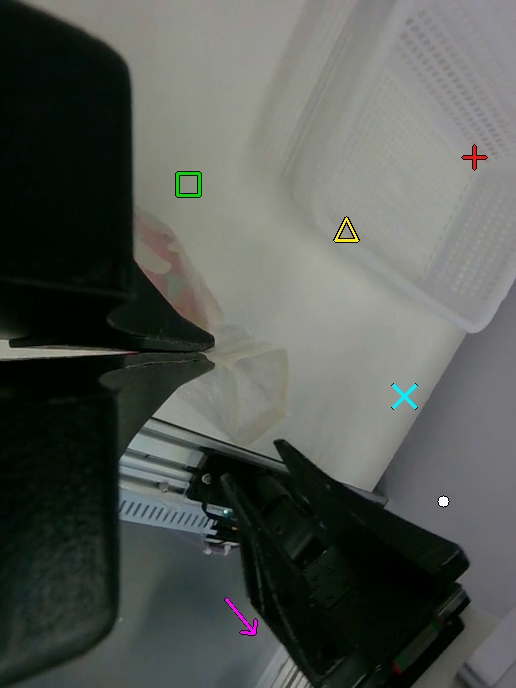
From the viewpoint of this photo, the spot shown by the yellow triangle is 526 millimetres away.
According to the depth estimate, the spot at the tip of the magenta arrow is 704 millimetres from the camera.
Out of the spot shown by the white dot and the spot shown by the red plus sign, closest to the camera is the spot shown by the red plus sign.
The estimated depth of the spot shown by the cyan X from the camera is 698 millimetres.
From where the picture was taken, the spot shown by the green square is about 416 millimetres away.
